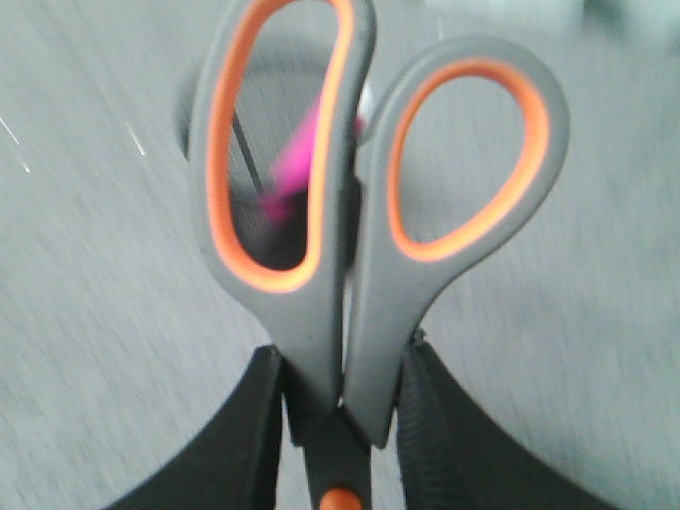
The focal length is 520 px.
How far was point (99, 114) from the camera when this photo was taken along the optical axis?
414 millimetres

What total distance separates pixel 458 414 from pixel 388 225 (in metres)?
0.045

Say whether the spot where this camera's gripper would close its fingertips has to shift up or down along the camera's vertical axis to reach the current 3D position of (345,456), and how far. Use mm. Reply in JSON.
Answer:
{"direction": "down", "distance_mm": 19}

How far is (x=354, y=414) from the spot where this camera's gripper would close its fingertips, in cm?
0.7

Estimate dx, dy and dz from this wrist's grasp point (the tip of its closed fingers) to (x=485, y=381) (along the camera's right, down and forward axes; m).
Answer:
(0.073, 0.041, 0.157)

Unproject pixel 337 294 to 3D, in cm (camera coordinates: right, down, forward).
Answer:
(-0.2, 1.1, 11.7)

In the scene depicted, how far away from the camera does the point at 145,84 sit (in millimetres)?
429

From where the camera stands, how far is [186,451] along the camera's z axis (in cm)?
7.6

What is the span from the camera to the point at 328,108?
11.2cm

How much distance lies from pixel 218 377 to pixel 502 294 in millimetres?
166

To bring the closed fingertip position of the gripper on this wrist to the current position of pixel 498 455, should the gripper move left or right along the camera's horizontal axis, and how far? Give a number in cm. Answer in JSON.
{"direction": "right", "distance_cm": 2.0}

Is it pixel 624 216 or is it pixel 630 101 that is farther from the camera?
pixel 630 101

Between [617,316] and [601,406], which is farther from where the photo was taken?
[617,316]

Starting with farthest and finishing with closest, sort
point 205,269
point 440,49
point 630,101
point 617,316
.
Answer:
point 630,101 → point 205,269 → point 617,316 → point 440,49

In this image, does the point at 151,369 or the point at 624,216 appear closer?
the point at 151,369

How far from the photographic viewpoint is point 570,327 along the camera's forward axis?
287 mm

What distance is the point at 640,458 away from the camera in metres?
0.247

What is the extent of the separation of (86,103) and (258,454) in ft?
1.389

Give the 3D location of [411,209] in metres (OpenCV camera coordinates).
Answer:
(0.045, -0.023, 0.342)

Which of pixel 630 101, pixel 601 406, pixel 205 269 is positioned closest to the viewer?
pixel 601 406

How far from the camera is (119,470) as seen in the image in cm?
26.2

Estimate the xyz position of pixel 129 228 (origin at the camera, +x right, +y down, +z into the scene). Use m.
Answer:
(-0.143, -0.010, 0.348)

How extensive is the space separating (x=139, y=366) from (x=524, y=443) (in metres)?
0.207

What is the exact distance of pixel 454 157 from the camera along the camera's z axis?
362 mm

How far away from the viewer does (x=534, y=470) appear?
0.222 ft

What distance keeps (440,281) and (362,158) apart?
0.032 meters

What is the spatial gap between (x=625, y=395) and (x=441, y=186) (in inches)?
6.41
